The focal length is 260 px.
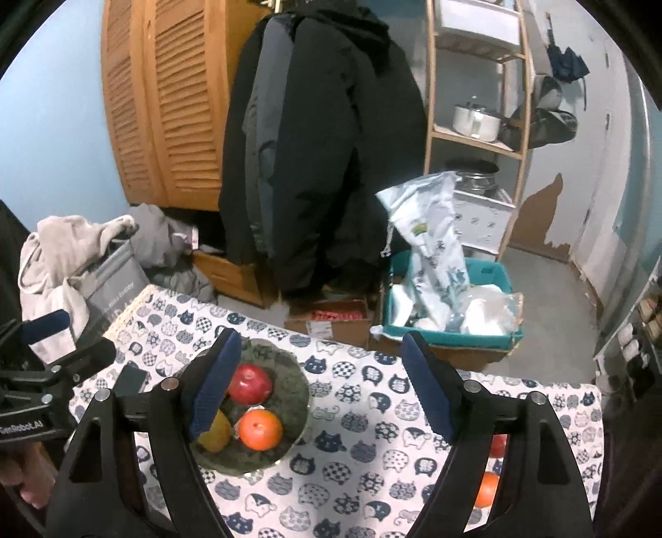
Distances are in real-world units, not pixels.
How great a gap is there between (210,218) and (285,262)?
1.987 feet

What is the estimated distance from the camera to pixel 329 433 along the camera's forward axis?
31.7 cm

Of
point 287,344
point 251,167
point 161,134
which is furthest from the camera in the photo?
point 161,134

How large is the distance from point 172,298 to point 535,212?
1.862m

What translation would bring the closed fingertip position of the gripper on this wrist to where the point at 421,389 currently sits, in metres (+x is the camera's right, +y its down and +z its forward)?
(0.039, 0.011, -0.042)

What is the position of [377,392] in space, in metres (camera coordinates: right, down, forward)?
(0.092, 0.202, 0.370)

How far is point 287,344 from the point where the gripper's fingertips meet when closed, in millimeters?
347

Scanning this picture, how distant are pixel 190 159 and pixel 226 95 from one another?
26.2 centimetres

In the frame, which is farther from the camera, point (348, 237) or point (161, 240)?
point (161, 240)

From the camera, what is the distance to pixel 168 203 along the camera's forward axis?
33.50 inches

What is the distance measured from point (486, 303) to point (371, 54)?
679 mm

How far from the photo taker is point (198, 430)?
0.212ft

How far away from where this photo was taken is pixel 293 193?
19.87 inches

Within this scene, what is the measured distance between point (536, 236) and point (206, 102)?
188.6 cm

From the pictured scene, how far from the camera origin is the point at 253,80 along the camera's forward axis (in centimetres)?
47.4

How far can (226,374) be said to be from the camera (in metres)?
0.095

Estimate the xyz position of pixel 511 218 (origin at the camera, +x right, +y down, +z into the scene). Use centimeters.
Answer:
(54.3, -14.0, 56.7)

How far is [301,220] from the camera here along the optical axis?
0.546 metres

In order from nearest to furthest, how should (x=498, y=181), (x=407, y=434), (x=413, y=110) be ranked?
(x=407, y=434) < (x=413, y=110) < (x=498, y=181)

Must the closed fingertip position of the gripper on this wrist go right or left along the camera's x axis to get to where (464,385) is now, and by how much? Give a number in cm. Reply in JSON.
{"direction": "right", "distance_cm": 5.0}

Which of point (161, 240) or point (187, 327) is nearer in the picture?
point (187, 327)

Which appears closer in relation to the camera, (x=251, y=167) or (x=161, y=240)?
(x=251, y=167)

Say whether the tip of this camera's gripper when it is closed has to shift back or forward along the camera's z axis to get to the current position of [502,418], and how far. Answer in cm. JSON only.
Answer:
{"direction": "back", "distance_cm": 7.3}

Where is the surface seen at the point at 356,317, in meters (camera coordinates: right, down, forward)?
(0.120, 0.162, 0.816)

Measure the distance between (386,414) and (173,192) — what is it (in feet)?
3.102

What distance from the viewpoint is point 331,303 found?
0.884 m

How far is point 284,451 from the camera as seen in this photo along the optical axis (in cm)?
30.6
